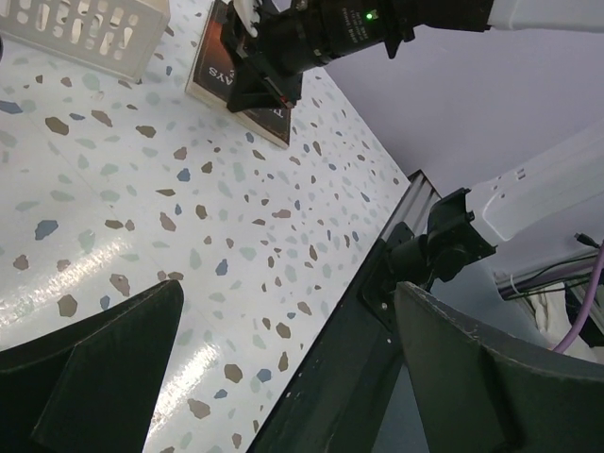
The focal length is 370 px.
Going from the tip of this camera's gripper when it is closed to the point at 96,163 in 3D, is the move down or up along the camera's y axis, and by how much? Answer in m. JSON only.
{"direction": "up", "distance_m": 0.082}

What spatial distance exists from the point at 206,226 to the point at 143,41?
0.604ft

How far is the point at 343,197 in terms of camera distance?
542 mm

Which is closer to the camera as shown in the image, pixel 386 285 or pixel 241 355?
pixel 241 355

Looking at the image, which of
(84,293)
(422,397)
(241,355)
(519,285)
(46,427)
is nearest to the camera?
(46,427)

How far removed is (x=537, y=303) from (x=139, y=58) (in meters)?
0.92

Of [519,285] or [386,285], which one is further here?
[519,285]

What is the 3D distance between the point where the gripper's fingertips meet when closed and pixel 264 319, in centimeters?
22.7

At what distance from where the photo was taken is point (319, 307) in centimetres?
41.8

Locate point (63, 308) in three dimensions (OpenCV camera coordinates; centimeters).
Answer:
(-17.2, 5.5, 25.6)

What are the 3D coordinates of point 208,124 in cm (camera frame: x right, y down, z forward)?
(-11.6, -12.2, 42.5)

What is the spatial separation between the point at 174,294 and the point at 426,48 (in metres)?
0.66

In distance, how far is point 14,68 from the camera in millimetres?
305

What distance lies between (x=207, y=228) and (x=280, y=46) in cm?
18.4

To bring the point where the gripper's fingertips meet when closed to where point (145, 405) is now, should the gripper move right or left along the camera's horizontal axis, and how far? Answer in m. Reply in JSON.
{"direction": "left", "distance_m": 0.043}

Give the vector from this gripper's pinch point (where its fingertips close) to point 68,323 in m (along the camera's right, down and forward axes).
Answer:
(-0.159, 0.041, 0.106)

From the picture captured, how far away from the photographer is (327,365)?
0.39 m

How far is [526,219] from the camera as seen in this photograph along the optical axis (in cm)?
38.9

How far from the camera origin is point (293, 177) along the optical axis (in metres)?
0.49

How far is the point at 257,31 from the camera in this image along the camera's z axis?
0.32 m

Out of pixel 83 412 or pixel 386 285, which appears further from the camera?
pixel 386 285

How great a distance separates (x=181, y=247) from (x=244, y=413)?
15.5cm

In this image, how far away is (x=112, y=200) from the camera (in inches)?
12.33

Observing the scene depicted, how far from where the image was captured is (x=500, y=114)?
637 millimetres

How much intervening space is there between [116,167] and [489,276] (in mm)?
713

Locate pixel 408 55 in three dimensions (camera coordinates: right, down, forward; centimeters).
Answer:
(18.0, -31.4, 65.7)

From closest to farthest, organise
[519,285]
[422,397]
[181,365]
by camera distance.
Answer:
[422,397]
[181,365]
[519,285]
